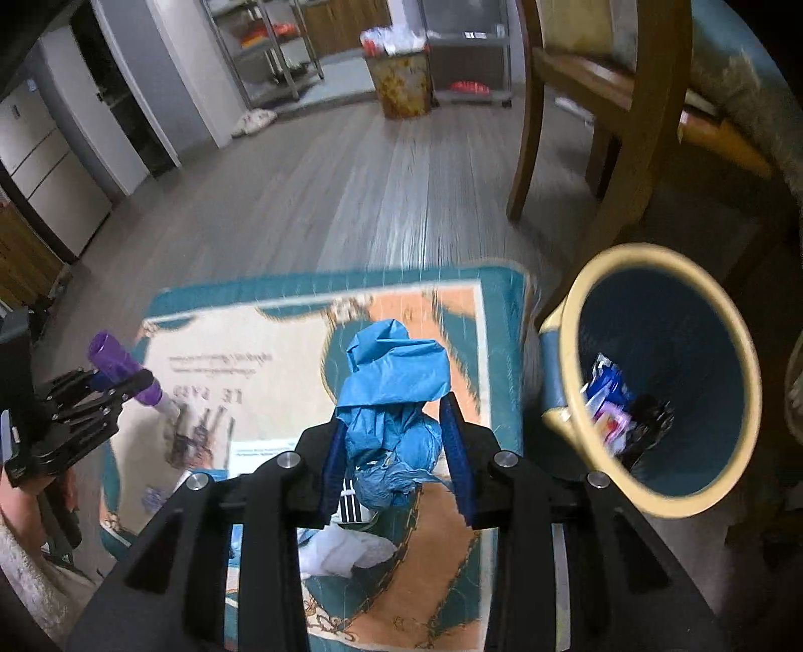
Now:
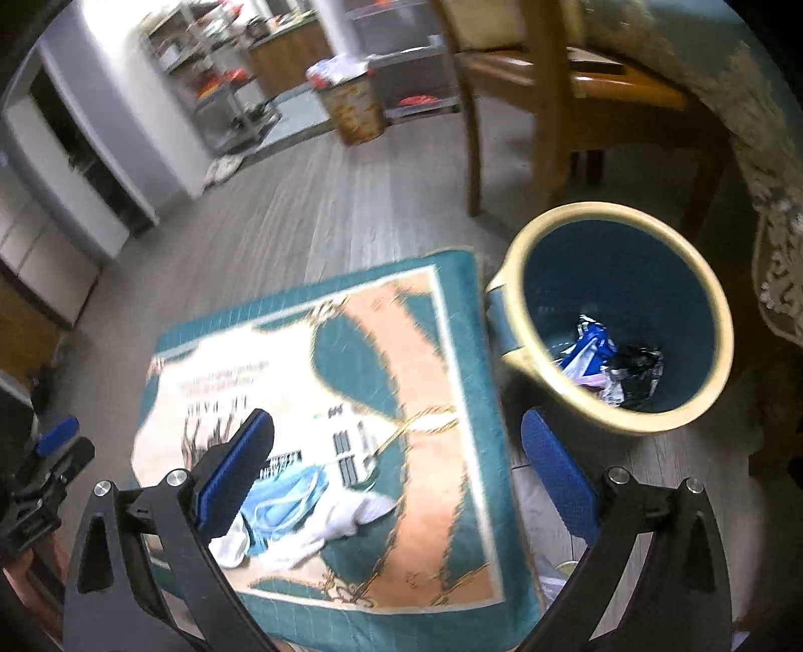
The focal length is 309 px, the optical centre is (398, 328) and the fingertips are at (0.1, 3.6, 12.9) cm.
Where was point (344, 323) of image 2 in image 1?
[366, 329]
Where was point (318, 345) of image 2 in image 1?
[333, 349]
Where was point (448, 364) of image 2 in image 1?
[481, 406]
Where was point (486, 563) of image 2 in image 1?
[478, 619]
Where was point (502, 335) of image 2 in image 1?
[549, 388]
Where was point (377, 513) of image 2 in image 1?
[377, 562]
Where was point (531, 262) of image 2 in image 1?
[588, 301]
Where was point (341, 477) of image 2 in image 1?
[341, 514]
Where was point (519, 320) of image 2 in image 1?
[570, 375]
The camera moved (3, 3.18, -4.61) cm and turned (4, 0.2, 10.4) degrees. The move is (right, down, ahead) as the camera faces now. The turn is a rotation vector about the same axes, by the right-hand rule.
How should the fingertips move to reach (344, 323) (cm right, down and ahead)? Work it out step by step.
Match in image 1: (366, 329)
Lens distortion: small
Without the rotation = (366, 329) rotated by (-4, -0.2, -10.4) degrees = (367, 356)
Parallax in y = 356 - 323 = 33 px
Pixels from centre = 356 - 328 = 28 px
Depth = (focal length * move down - pixels from centre * move ahead) / parallax = (309 * 3.18 - 28 * (-4.61)) / 33 = (982.62 - (-129.08)) / 33 = 1111.7 / 33 = 33.7 cm
Right of the camera = (x - centre x) * depth / focal length = (344 - 398) * 33.7 / 309 = -5.9 cm
Down from the camera = (y - centre y) * depth / focal length = (323 - 328) * 33.7 / 309 = -0.5 cm
From the fingertips = (right, down, depth) - fingertips = (-5.9, -0.5, 33.7) - (0.1, 3.6, 12.9) = (-6.0, -4.1, 20.8) cm
Between the fingers? no
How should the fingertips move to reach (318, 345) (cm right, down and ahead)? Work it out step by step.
Match in image 1: (333, 349)
Lens distortion: small
Without the rotation = (333, 349) rotated by (-4, -0.2, -10.4) degrees = (338, 382)
Parallax in y = 382 - 345 = 37 px
Pixels from centre = 382 - 328 = 54 px
Depth = (focal length * move down - pixels from centre * move ahead) / parallax = (309 * 3.18 - 54 * (-4.61)) / 37 = (982.62 - (-248.94)) / 37 = 1231.56 / 37 = 33.3 cm
Right of the camera = (x - centre x) * depth / focal length = (318 - 398) * 33.3 / 309 = -8.6 cm
Down from the camera = (y - centre y) * depth / focal length = (345 - 328) * 33.3 / 309 = 1.8 cm
From the fingertips = (right, down, depth) - fingertips = (-8.6, 1.8, 33.3) - (0.1, 3.6, 12.9) = (-8.7, -1.8, 20.4) cm
Between the fingers? no
